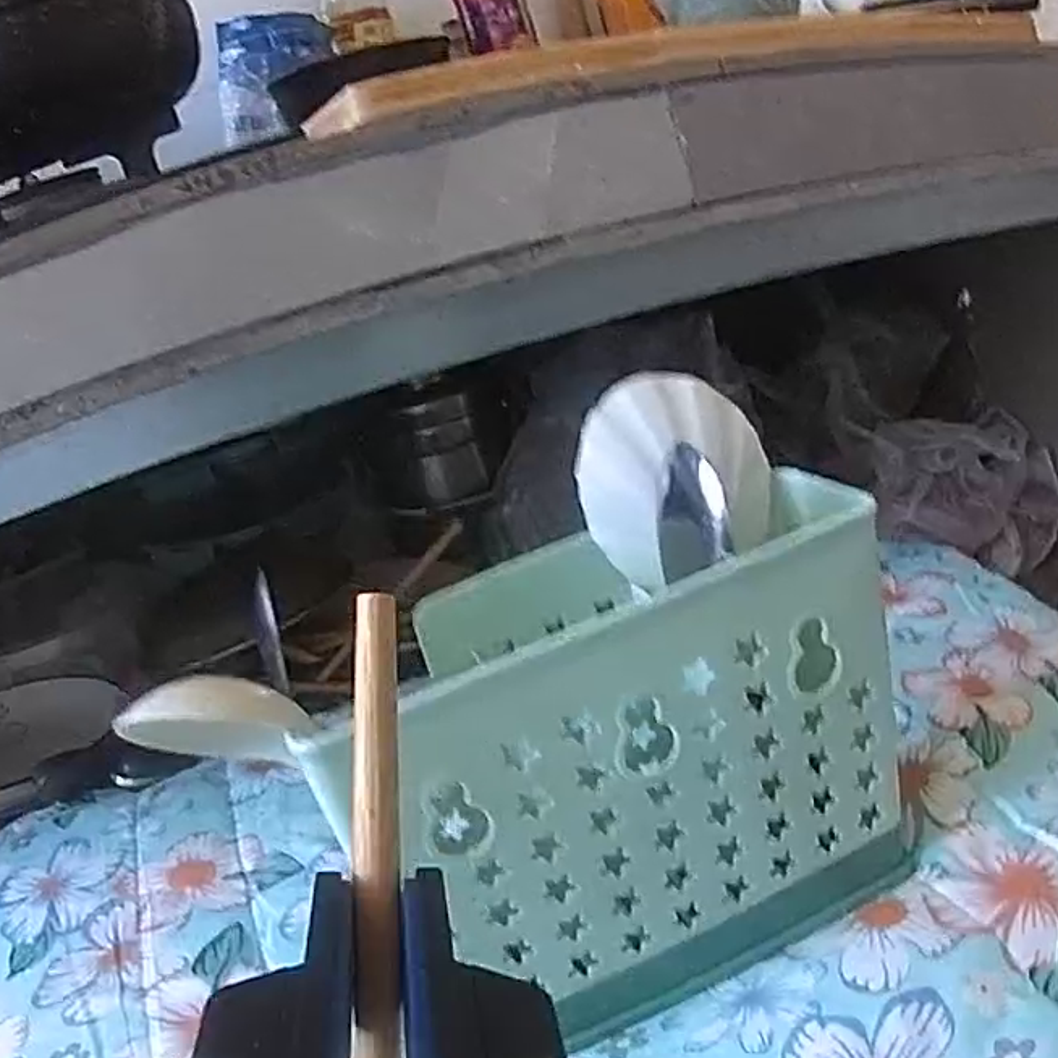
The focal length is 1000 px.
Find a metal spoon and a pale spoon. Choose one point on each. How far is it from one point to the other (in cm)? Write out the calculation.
Metal spoon: pixel (694, 512), depth ≈ 27.5 cm
Pale spoon: pixel (206, 719), depth ≈ 25.9 cm
Gap in the image plane ≈ 14.8 cm
Depth gap = 27.5 - 25.9 = 1.6 cm
Total distance = sqrt(gap in the image plane^2 + depth gap^2) = sqrt(14.8^2 + 1.6^2) = 14.9 cm
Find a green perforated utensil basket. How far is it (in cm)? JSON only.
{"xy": [634, 795], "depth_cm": 27.7}
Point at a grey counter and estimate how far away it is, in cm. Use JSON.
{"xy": [214, 277], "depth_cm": 36.7}
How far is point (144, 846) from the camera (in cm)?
46.3
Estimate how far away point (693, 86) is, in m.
0.369
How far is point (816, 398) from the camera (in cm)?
73.5
